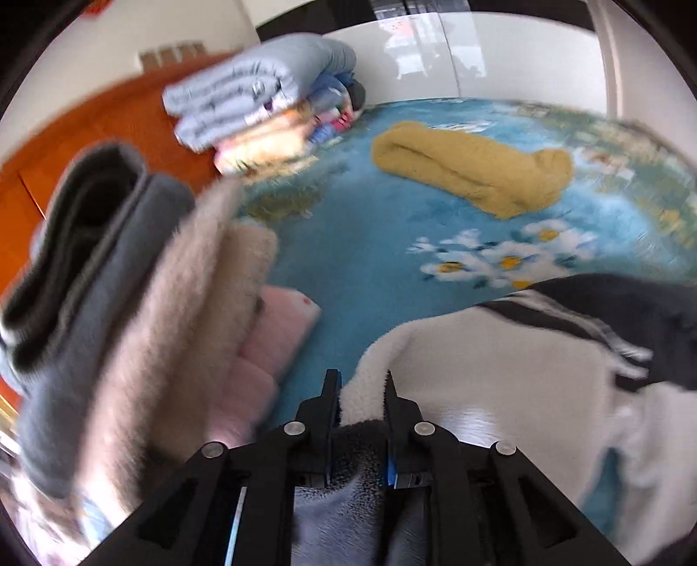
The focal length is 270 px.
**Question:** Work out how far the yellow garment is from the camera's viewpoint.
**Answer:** 29.1 cm

